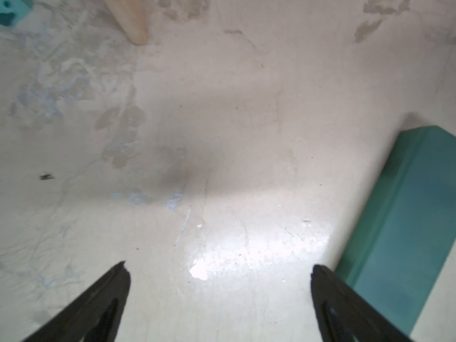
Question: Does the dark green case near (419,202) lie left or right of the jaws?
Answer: right

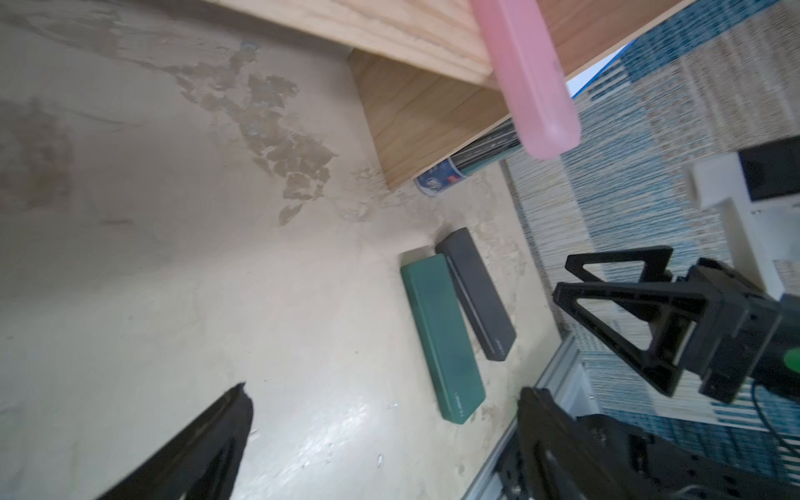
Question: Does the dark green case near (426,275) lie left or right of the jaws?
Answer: right

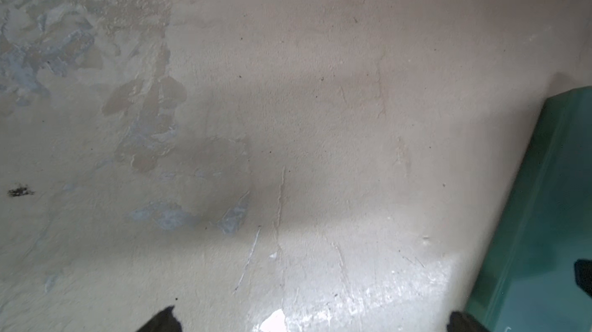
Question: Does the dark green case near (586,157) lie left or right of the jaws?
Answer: right

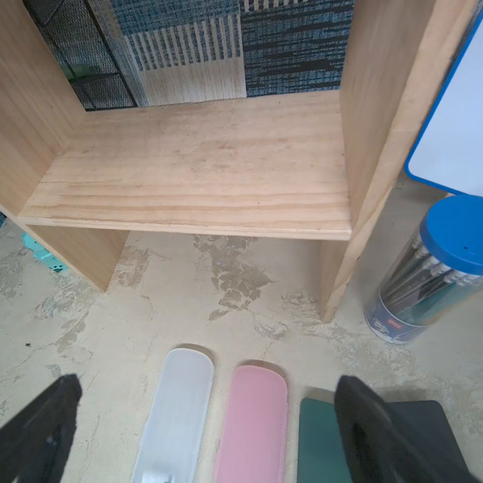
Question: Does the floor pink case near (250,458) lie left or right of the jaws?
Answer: right

